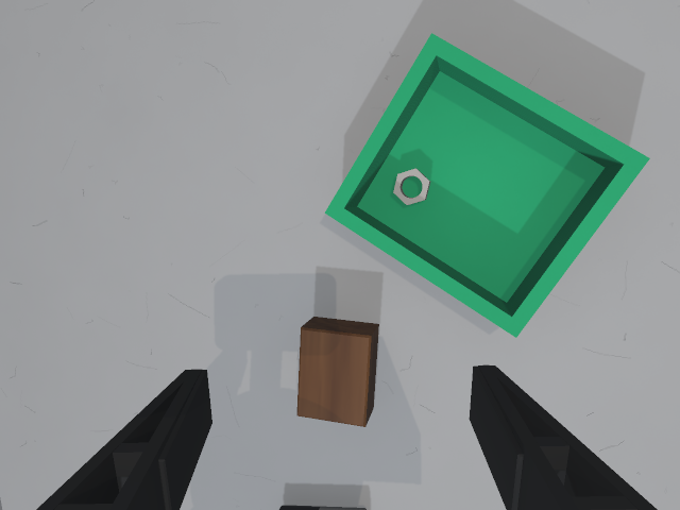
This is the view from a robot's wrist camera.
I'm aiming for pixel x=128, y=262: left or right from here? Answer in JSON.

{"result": "left"}

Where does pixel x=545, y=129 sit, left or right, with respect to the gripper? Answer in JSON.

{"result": "right"}

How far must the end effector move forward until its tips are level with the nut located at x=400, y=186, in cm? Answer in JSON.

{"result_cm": 14.5}

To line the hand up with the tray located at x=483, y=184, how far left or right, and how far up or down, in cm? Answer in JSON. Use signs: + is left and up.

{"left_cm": -7.2, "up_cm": 2.6}

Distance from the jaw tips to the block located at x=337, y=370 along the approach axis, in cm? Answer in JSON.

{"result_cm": 12.2}

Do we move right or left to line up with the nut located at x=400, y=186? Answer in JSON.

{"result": "right"}

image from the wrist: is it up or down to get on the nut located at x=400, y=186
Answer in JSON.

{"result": "up"}

